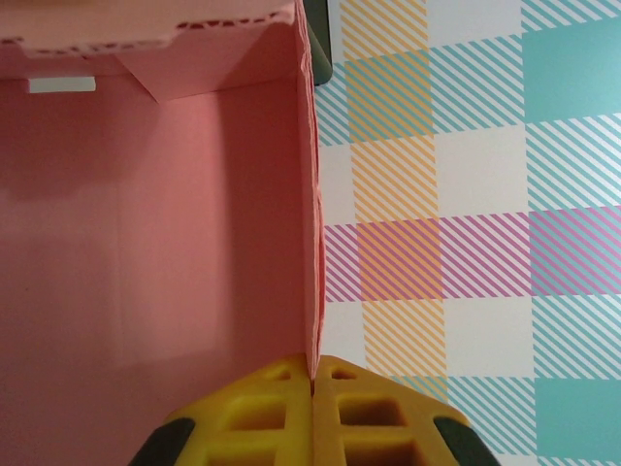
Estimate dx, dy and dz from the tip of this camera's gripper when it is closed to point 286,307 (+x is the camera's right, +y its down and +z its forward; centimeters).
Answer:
(-0.7, -1.4, 1.7)

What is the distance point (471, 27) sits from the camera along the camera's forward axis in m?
0.372

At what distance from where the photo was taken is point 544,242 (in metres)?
0.374

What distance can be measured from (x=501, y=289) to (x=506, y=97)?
0.627ft

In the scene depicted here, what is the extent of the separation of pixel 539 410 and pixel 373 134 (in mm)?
334

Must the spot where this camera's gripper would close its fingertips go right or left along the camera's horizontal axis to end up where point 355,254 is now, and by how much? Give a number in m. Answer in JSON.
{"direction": "right", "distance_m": 0.053}

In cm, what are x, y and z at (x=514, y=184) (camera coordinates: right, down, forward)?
(20.7, -4.9, 37.5)

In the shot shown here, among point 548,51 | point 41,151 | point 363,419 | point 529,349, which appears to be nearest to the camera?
point 363,419

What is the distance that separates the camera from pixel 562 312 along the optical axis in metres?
0.375

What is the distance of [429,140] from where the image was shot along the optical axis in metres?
0.389

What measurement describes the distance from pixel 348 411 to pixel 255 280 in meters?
0.049

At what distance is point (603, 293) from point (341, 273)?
10.07 inches

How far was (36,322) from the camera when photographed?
10.9 centimetres

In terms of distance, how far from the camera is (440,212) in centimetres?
39.3

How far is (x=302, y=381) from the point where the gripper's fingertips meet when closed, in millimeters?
17

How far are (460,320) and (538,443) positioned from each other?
0.489 ft

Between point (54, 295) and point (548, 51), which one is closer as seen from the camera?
point (54, 295)

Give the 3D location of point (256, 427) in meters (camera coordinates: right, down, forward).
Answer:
(-0.010, 0.037, 0.073)

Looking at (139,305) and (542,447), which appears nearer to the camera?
(139,305)

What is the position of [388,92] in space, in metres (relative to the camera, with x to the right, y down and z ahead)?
(0.086, -0.147, 0.394)

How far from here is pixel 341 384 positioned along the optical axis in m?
0.074

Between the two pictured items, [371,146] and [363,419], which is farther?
[371,146]

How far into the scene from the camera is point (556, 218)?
14.54 inches

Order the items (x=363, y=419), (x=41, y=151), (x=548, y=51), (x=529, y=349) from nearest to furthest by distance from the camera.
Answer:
(x=363, y=419) → (x=41, y=151) → (x=548, y=51) → (x=529, y=349)

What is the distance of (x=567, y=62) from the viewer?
1.168 ft

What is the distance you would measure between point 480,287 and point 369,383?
35.9 centimetres

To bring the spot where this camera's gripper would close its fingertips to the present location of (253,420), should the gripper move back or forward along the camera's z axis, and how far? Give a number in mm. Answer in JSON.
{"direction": "back", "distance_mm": 20}
